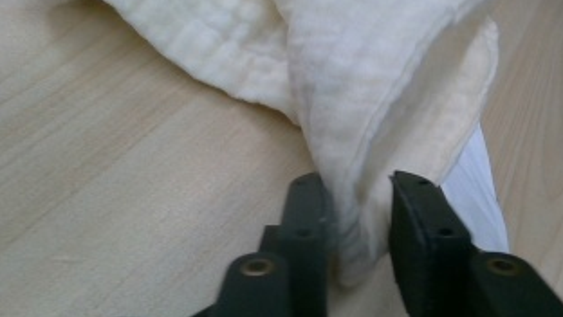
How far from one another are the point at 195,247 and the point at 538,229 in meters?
0.118

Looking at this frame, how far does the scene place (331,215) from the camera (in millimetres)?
92

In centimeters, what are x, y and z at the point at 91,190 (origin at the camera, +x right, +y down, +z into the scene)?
(-4.9, 0.8, 10.7)

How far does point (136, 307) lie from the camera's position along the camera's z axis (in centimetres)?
9.5

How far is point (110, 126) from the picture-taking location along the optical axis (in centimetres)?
11.7

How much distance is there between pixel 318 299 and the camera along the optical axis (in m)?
0.071

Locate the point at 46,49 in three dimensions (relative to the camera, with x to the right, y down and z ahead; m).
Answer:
(-0.069, -0.032, 0.125)

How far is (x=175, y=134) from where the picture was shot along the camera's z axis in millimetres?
120

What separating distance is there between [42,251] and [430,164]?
0.109 metres

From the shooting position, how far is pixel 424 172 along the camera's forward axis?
4.71 inches

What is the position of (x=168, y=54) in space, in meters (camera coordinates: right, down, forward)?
(-0.036, -0.034, 0.134)

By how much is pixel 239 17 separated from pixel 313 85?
55 millimetres

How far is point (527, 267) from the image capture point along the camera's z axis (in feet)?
0.207

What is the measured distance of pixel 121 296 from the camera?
96mm

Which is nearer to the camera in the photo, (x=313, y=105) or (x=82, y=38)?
(x=313, y=105)

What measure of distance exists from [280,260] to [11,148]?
8.2cm

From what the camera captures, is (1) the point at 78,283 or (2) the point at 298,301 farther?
(1) the point at 78,283

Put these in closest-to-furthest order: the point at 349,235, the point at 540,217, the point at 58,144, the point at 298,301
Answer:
the point at 298,301 → the point at 349,235 → the point at 58,144 → the point at 540,217

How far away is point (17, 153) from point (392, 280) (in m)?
0.103

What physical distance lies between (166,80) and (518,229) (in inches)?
5.09

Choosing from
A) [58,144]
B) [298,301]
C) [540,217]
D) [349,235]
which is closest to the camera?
[298,301]

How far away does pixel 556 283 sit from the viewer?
0.121 m

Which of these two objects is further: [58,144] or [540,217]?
[540,217]
